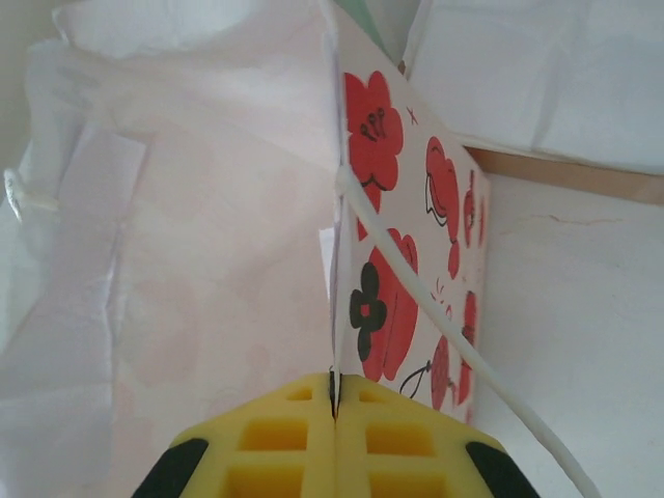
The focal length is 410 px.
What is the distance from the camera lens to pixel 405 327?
14.0cm

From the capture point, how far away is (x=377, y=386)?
0.271 ft

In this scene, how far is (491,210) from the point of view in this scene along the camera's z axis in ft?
1.083

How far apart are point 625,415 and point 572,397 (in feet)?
0.106

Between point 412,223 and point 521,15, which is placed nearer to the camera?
point 412,223

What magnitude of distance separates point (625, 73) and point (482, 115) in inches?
3.59

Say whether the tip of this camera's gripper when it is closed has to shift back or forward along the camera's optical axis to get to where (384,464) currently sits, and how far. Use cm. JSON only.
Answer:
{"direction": "back", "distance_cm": 3.5}

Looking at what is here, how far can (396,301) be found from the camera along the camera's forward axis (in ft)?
0.434

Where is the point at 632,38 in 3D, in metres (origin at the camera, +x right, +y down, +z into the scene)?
(0.203, -0.141, 0.272)

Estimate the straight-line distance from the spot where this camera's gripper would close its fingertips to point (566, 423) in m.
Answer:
0.274

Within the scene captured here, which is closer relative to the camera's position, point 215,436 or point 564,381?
point 215,436

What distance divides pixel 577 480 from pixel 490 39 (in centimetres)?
32.1

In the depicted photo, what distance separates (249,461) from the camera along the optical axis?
0.059 meters

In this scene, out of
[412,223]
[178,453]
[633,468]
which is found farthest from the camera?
[633,468]

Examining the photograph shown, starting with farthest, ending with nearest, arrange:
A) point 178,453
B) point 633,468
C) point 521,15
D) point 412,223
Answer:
point 521,15 > point 633,468 > point 412,223 > point 178,453

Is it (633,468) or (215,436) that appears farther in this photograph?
(633,468)

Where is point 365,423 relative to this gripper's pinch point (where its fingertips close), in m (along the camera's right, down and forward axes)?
(0.005, -0.004, -0.024)

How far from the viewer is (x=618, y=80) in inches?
10.59

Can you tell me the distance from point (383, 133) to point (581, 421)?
0.274m

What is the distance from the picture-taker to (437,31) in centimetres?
32.1

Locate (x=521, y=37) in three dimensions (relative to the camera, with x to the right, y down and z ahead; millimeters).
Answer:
(141, -155, 297)

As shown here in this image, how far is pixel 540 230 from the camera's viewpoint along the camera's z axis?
1.033 feet

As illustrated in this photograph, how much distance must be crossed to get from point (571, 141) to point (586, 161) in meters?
0.017

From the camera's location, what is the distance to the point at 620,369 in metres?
0.282

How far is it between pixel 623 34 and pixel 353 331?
30.6 cm

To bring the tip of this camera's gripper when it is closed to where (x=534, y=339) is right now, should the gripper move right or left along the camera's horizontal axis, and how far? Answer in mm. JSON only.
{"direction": "right", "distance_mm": 153}

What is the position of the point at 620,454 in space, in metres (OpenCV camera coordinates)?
(0.198, 0.140, 0.275)
